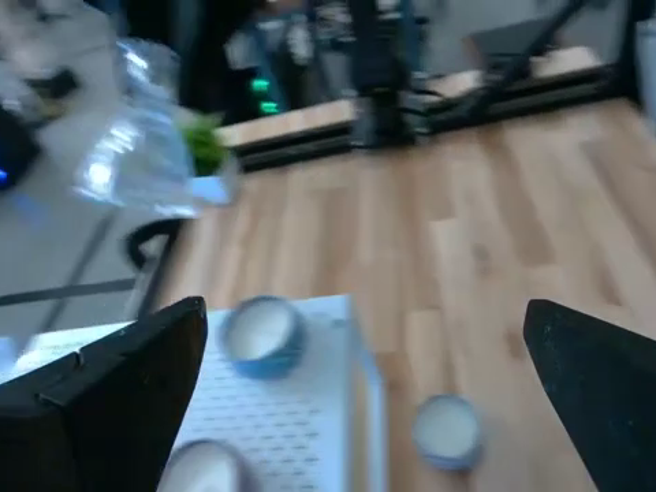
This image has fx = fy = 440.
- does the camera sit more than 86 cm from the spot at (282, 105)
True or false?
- true
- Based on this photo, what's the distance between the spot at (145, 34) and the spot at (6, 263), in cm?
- 281.0 cm
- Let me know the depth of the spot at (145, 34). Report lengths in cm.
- 26.5 cm
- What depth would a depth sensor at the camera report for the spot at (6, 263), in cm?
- 248.0 cm
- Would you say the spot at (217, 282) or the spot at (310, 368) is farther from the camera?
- the spot at (217, 282)
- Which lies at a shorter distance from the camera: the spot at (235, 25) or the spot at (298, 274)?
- the spot at (235, 25)
